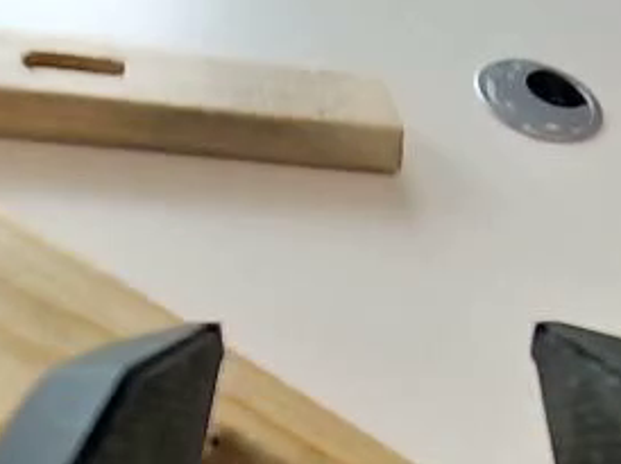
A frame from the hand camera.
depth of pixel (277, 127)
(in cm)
23.3 cm.

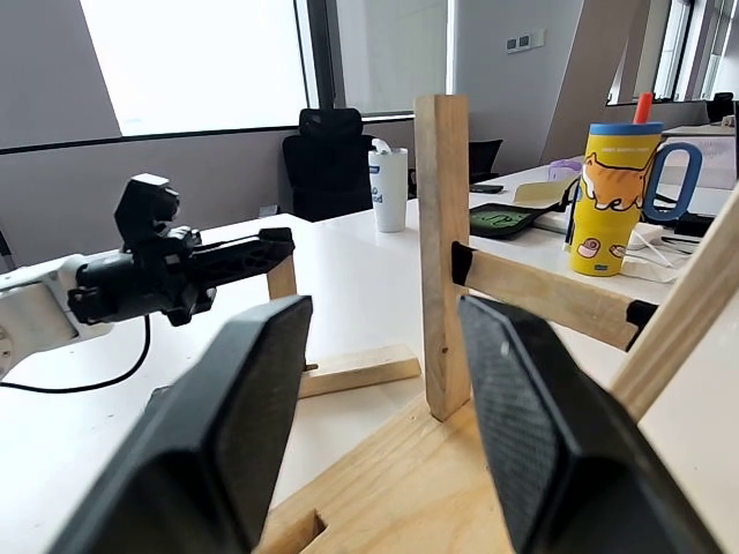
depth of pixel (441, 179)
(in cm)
21.9 cm.

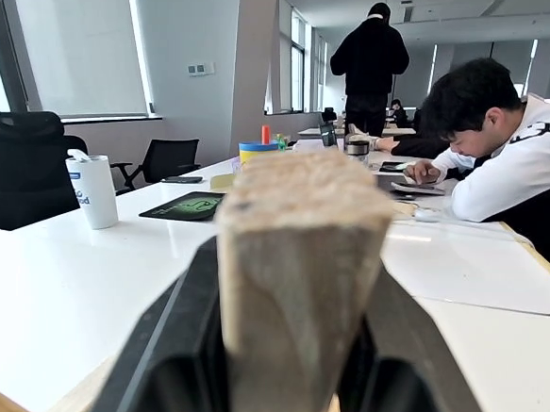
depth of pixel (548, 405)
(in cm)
24.3 cm.

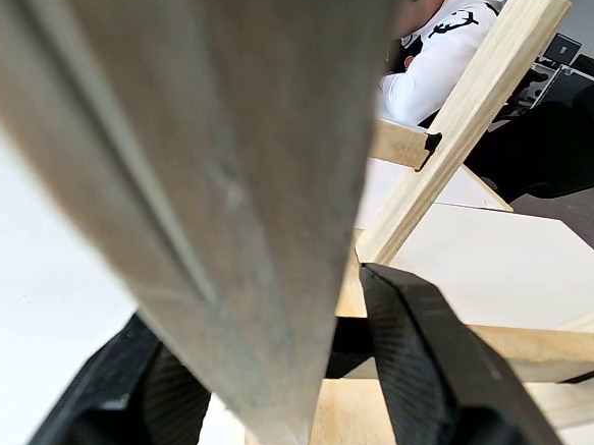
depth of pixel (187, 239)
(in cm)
5.1 cm.

